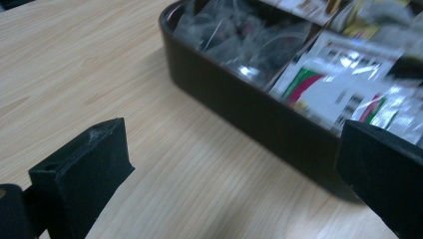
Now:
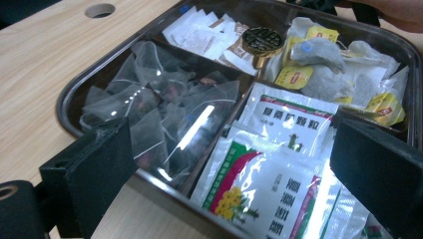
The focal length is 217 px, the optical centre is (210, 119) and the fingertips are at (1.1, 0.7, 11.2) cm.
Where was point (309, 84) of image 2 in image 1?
[375, 37]
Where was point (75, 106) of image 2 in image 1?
[172, 22]
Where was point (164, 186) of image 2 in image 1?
[246, 81]
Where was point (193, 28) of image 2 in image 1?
out of view
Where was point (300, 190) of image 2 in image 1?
[361, 105]
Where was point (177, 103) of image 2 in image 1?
[251, 37]
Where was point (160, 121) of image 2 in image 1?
[238, 47]
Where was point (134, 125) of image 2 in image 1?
[217, 45]
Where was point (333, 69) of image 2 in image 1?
[400, 26]
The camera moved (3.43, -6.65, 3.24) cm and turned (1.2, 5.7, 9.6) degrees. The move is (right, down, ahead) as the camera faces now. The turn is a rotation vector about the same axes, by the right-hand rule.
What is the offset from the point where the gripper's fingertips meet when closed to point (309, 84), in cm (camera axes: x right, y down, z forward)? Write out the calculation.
In image 1: (375, 37)
Lens distortion: small
With the camera's turn undone = (375, 37) rotated by (-1.2, -5.7, -9.6) degrees = (328, 24)
Shift in y = 24 - 84 = -60 px
Pixels from centre = 24 - 119 = -95 px
Depth = (focal length × move down - pixels from centre × move ahead) / shift = (217 × (-6.65) - (-95) × 3.24) / (-60) = (-1443.05 - (-307.8)) / (-60) = -1135.25 / (-60) = 18.9 cm
Right of the camera = (x - centre x) × depth / focal length = (309 - 210) × 18.9 / 217 = 8.6 cm
Down from the camera = (y - centre y) × depth / focal length = (84 - 119) × 18.9 / 217 = -3.0 cm
Offset = (right, down, depth) - fingertips = (8.6, -3.0, 18.9) - (1.1, 0.7, 11.2) = (7.5, -3.7, 7.7) cm
Between the fingers? no
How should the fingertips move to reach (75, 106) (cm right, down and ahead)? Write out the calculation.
In image 1: (172, 22)
Lens distortion: small
With the camera's turn undone = (172, 22) rotated by (-1.2, -5.7, -9.6) degrees = (134, 35)
Shift in y = 35 - 106 = -71 px
Pixels from centre = 35 - 119 = -84 px
Depth = (focal length × move down - pixels from centre × move ahead) / shift = (217 × (-6.65) - (-84) × 3.24) / (-71) = (-1443.05 - (-272.16)) / (-71) = -1170.89 / (-71) = 16.5 cm
Right of the camera = (x - centre x) × depth / focal length = (75 - 210) × 16.5 / 217 = -10.3 cm
Down from the camera = (y - centre y) × depth / focal length = (106 - 119) × 16.5 / 217 = -1.0 cm
Offset = (right, down, depth) - fingertips = (-10.3, -1.0, 16.5) - (1.1, 0.7, 11.2) = (-11.4, -1.7, 5.3) cm
Between the fingers? no
